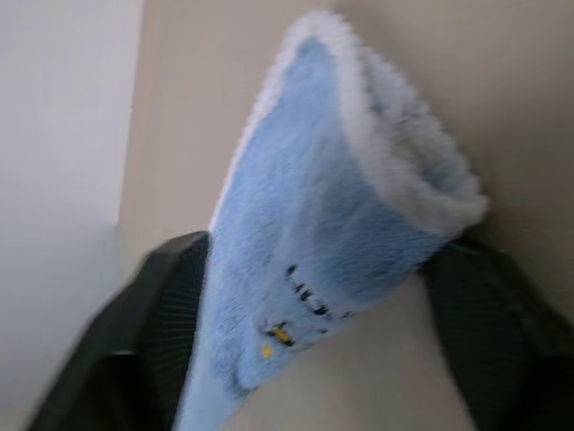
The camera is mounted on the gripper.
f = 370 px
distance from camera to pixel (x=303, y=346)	11.8 cm
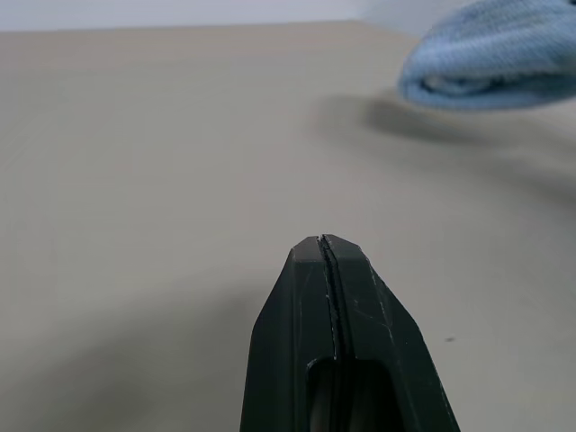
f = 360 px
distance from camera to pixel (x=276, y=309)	6.8 cm
